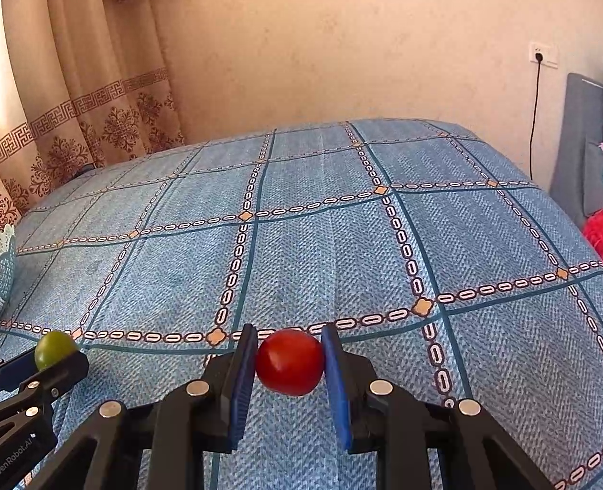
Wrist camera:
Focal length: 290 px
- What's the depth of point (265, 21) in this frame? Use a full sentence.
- The estimated depth of point (265, 21) from the camera is 80.8 centimeters.
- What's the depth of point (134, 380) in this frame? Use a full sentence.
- The estimated depth of point (134, 380) from the camera is 14.7 centimeters.
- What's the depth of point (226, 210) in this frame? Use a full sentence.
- The estimated depth of point (226, 210) from the camera is 27.7 centimeters.
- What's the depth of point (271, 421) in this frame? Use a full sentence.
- The estimated depth of point (271, 421) from the camera is 12.5 centimeters.
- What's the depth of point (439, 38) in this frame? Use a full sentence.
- The estimated depth of point (439, 38) from the camera is 78.9 centimeters.
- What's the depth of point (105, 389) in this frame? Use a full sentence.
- The estimated depth of point (105, 389) from the camera is 14.1 centimeters.
